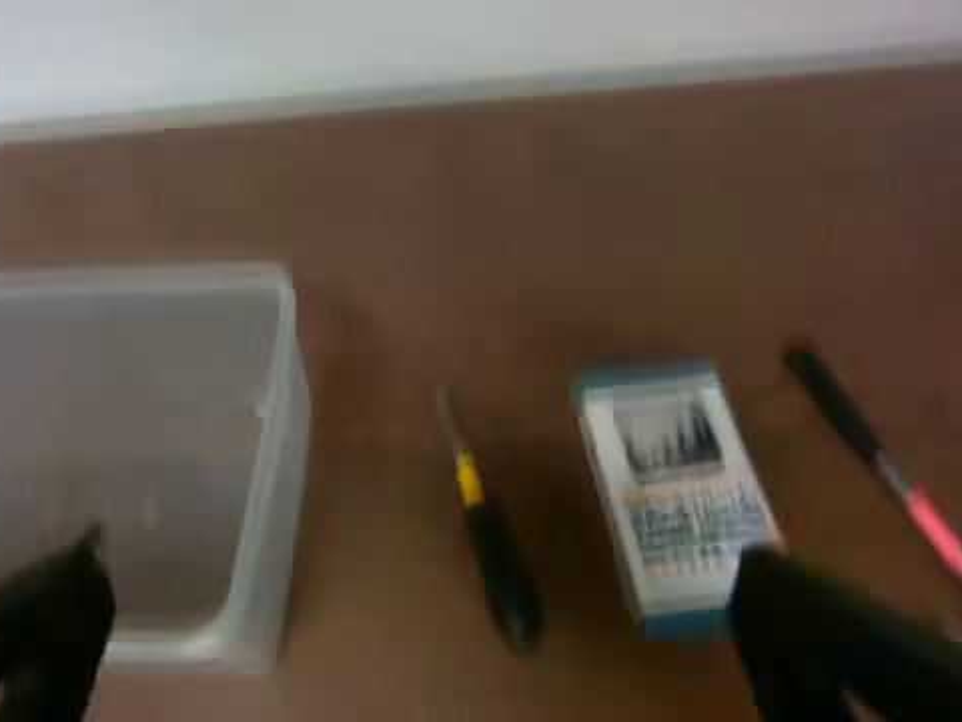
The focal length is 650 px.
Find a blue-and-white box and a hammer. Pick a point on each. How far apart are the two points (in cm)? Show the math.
Blue-and-white box: pixel (672, 492), depth ≈ 32.4 cm
Hammer: pixel (932, 528), depth ≈ 32.5 cm
Gap across the image ≈ 13.4 cm
Depth gap = 32.5 - 32.4 = 0.1 cm
Straight-line distance = sqrt(gap across the image^2 + depth gap^2) = sqrt(13.4^2 + 0.1^2) = 13.4 cm
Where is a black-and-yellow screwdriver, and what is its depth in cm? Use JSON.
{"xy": [486, 542], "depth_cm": 33.4}
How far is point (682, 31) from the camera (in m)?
0.526
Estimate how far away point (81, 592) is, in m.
0.087
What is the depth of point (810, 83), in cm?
52.3
